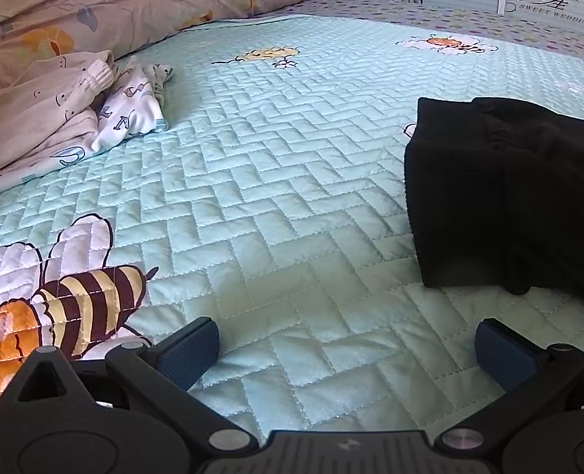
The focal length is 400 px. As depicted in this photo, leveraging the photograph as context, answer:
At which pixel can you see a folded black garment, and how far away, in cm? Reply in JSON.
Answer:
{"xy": [582, 204], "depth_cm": 13.4}

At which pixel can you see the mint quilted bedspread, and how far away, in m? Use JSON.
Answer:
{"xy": [290, 161], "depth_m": 0.260}

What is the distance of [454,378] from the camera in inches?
4.94

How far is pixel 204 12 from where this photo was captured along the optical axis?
75.0cm

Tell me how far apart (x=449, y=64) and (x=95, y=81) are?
0.418m

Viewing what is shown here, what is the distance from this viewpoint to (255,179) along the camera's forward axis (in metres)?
0.243

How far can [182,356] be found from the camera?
0.377 ft

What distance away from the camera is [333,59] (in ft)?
1.560

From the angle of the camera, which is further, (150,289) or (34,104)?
(34,104)

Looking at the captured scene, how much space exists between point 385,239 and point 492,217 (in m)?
0.056

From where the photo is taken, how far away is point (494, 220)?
0.148 m

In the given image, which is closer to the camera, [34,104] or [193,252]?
[193,252]

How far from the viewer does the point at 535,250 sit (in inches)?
5.68

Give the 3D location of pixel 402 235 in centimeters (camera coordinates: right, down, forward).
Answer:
(5.4, 0.0, 19.2)

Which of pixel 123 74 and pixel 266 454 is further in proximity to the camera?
pixel 123 74

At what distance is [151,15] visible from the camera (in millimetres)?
625

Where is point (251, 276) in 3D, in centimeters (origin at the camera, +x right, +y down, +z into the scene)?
(-1.8, 1.7, 17.6)

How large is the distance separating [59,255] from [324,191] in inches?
6.11

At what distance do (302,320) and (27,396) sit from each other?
0.106 metres
